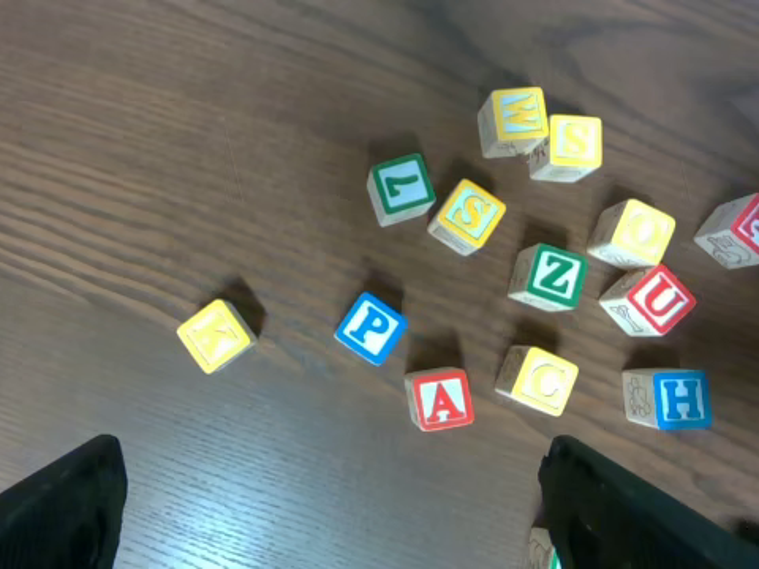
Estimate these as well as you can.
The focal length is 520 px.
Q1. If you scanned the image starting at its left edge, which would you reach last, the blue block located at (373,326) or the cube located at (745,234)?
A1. the cube

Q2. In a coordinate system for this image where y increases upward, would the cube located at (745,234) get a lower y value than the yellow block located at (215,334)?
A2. no

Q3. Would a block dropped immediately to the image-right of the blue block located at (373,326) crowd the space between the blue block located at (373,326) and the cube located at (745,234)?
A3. yes

